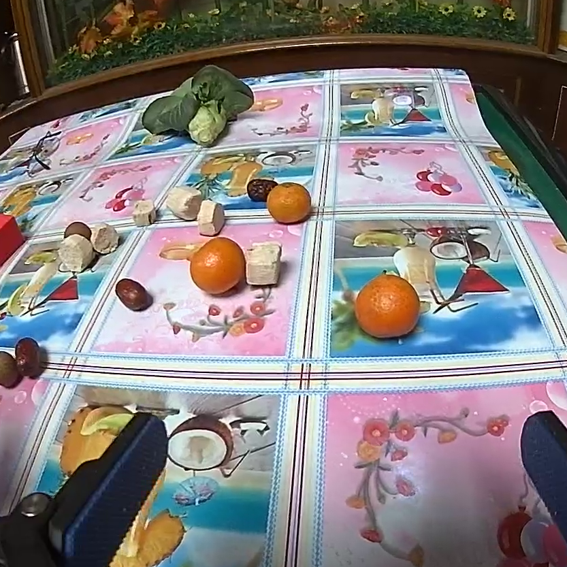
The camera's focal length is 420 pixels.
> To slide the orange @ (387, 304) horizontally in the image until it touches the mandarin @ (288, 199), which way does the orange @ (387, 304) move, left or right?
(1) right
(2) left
2
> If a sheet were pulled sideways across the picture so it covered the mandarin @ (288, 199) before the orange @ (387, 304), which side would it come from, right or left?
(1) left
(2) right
1
